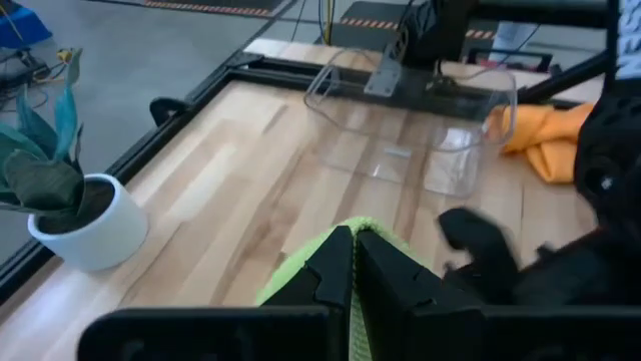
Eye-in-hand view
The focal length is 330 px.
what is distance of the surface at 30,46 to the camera 110.9in, roughly.
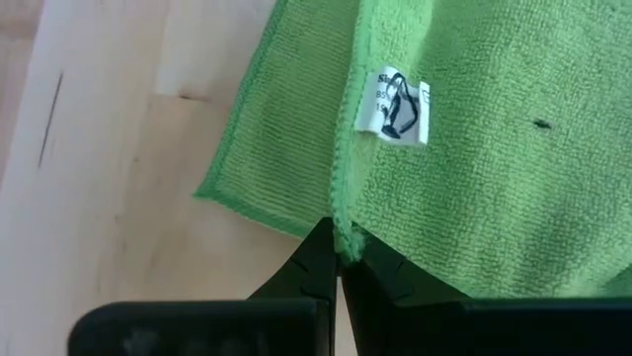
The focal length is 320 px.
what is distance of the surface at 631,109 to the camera 4.9in, roughly.
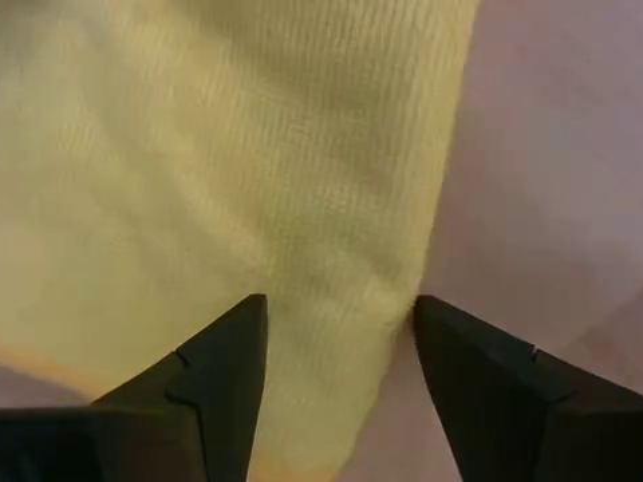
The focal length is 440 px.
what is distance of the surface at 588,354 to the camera 4.1in, roughly.
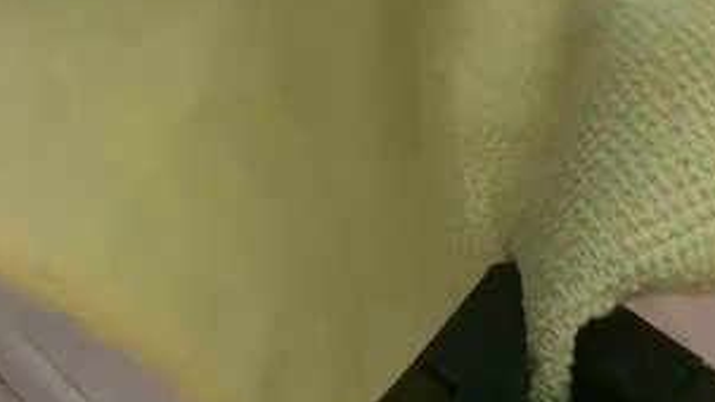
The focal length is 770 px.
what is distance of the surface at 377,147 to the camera 7.1in, roughly.
